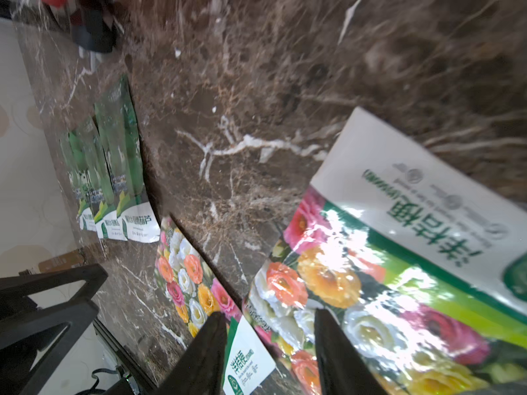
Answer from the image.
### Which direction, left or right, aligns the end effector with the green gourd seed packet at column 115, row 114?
left

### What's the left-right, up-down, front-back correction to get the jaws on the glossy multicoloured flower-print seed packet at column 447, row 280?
right 0.079 meters; up 0.012 meters; forward 0.011 meters

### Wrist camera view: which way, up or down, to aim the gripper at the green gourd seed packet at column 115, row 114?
up

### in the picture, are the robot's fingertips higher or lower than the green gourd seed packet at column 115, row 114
lower

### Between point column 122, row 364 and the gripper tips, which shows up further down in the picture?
point column 122, row 364

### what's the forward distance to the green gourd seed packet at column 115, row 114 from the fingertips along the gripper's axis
0.210 meters

